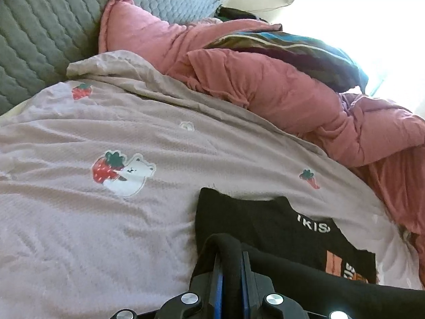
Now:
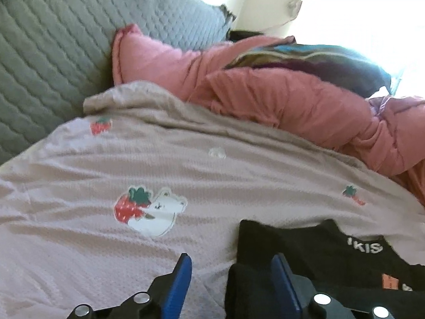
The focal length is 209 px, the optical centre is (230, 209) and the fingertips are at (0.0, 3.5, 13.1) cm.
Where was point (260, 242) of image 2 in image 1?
[216, 209]
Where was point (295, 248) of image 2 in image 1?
[248, 217]
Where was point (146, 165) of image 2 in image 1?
[123, 132]
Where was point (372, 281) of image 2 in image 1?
[316, 258]
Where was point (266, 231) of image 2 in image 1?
[223, 199]
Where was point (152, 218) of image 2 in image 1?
[124, 180]
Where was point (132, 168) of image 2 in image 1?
[109, 134]
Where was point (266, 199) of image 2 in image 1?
[227, 171]
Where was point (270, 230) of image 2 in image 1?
[227, 200]
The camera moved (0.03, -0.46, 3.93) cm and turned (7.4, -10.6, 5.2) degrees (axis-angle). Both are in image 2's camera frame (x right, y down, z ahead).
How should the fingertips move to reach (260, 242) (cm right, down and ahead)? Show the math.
In image 1: (216, 209)
Lens distortion: small
Without the rotation = (216, 209) rotated by (-7.4, 10.6, -5.2) degrees = (256, 236)
Shift in y = 236 - 242 = -6 px, too small to triangulate
Depth by eye ≈ 24.2 cm
Right of the camera = (x - centre x) × depth / focal length = (260 - 230) × 24.2 / 209 = 3.5 cm
Down from the camera = (y - centre y) × depth / focal length = (242 - 209) × 24.2 / 209 = 3.8 cm
From the fingertips = (right, down, depth) - fingertips = (3.5, 3.8, 24.2) - (0.0, 3.5, 13.1) = (3.5, 0.3, 11.1) cm
If I closed now, would that point be between the fingertips? no
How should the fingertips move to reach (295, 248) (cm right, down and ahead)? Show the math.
In image 1: (248, 217)
Lens distortion: small
Without the rotation = (248, 217) rotated by (-7.4, 10.6, -5.2) degrees = (291, 242)
Shift in y = 242 - 248 = -6 px, too small to triangulate
Depth by eye ≈ 25.0 cm
Right of the camera ≈ 8.2 cm
Down from the camera ≈ 4.9 cm
From the fingertips = (right, down, depth) - fingertips = (8.2, 4.9, 25.0) - (0.0, 3.5, 13.1) = (8.2, 1.4, 11.9) cm
If I closed now, would that point be between the fingertips? no
